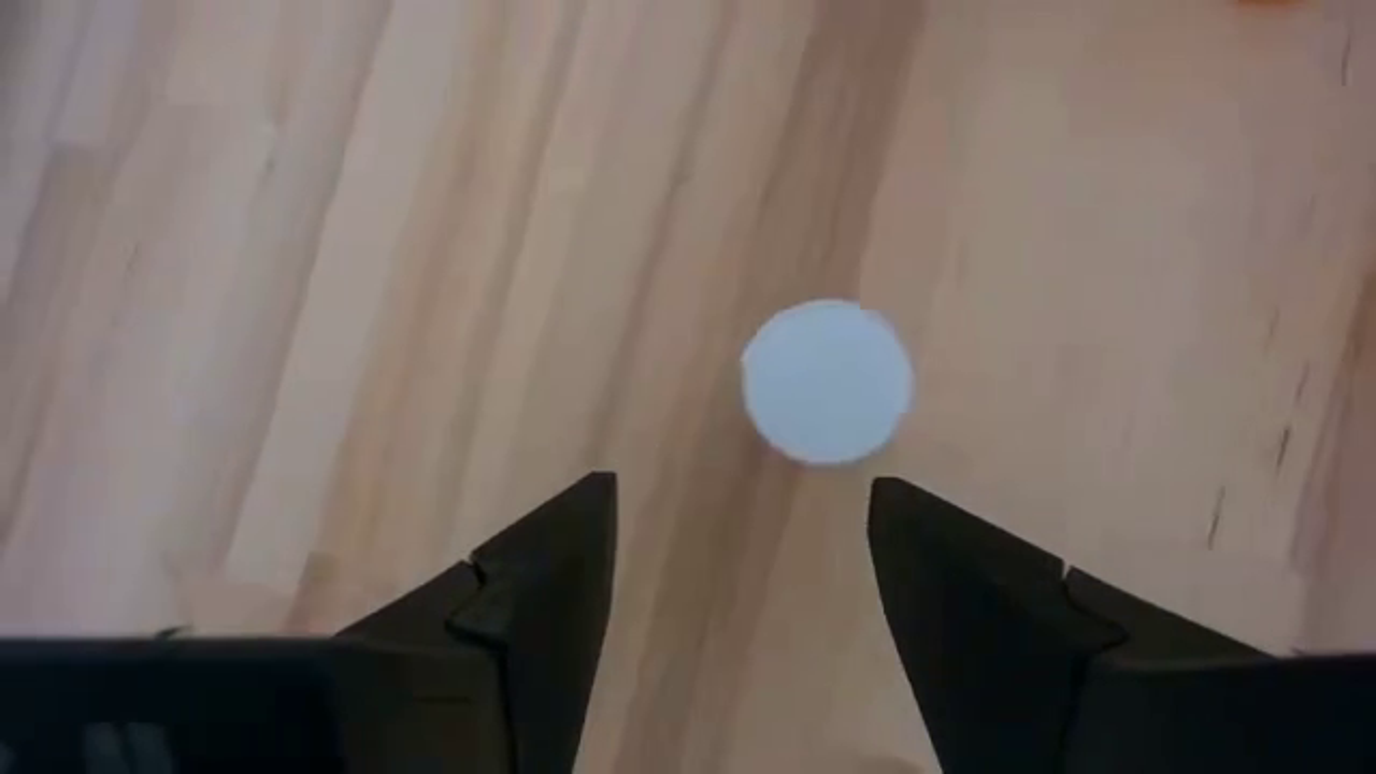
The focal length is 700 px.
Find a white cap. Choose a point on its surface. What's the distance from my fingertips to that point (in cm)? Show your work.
Where the fingertips would meet: at (758, 515), depth: about 11.0 cm
White cap: at (824, 362), depth: about 10.8 cm
Ahead = object depth - fingertip depth = 10.8 - 11.0 = -0.2 cm
Right of the fingertips: about 1.0 cm
Down from the fingertips: about -2.4 cm
Straight-line distance = sqrt(ahead^2 + right^2 + down^2) = sqrt((-0.2)^2 + 1.0^2 + (-2.4)^2) = 2.6 cm
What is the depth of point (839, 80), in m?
0.180
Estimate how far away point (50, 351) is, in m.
0.198
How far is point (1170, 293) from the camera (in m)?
0.165
